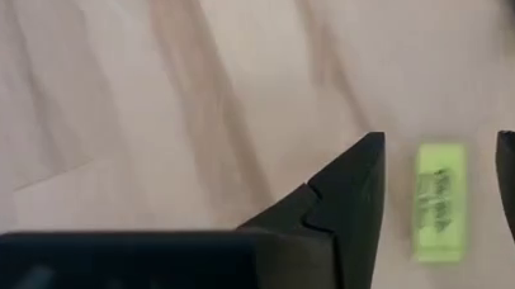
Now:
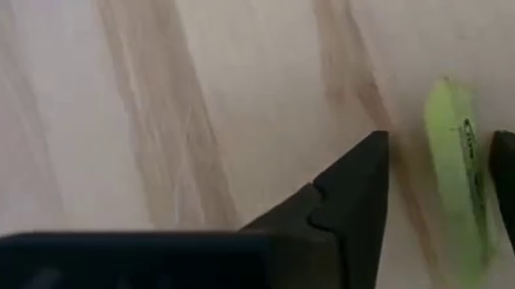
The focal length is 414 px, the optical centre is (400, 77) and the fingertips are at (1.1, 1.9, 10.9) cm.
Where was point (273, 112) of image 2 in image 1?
[279, 93]
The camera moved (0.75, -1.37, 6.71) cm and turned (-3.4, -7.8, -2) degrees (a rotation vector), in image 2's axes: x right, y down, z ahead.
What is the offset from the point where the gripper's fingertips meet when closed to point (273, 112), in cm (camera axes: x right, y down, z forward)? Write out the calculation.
Match in image 1: (279, 93)
Lens distortion: small
With the camera's turn undone = (279, 93) rotated by (3.4, 7.8, 2) degrees = (338, 65)
Disparity in x = 338 - 273 = 65 px
Pixels from centre = 338 - 400 = -62 px
Depth = (focal length * move right - pixels from centre * move ahead) / disparity = (414 * 0.75 - (-62) * 6.71) / 65 = (310.5 - (-416.02)) / 65 = 726.52 / 65 = 11.2 cm
Right of the camera = (x - centre x) * depth / focal length = (273 - 400) * 11.2 / 414 = -3.4 cm
Down from the camera = (y - centre y) * depth / focal length = (112 - 77) * 11.2 / 414 = 0.9 cm
From the fingertips = (right, down, depth) - fingertips = (-3.4, 0.9, 11.2) - (1.1, 1.9, 10.9) = (-4.5, -1.0, 0.3) cm
Between the fingers? maybe
